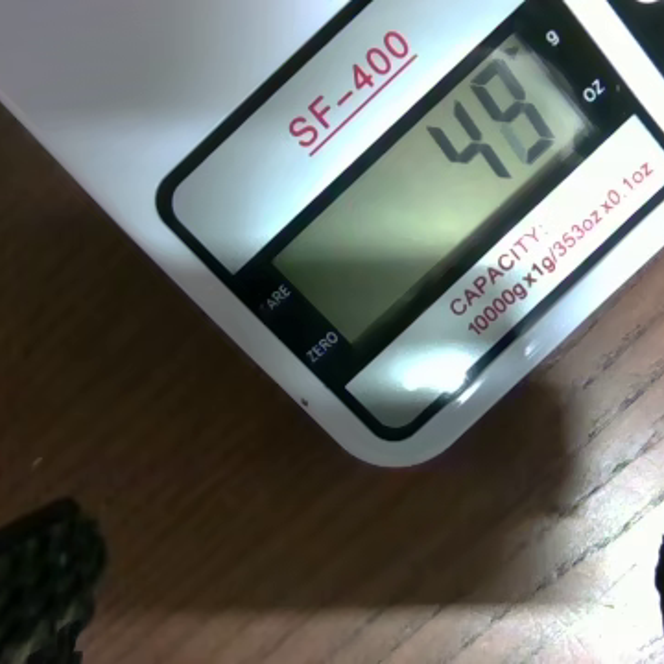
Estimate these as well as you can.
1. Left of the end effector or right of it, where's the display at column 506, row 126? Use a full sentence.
To line up with the display at column 506, row 126, the gripper must shift right.
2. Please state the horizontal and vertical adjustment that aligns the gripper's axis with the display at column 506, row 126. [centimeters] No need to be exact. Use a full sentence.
The in-plane displacement from the gripper axis to the display at column 506, row 126 amounts to 2 centimeters to the right and 6 centimeters up.
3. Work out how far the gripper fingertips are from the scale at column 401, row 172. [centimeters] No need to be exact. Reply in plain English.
Straight-line range from the fingertips to the scale at column 401, row 172: 6 centimeters.
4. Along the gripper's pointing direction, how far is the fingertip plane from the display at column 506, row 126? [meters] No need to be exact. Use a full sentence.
The along-axis distance from the fingertips to the display at column 506, row 126 works out to 0.03 meters.
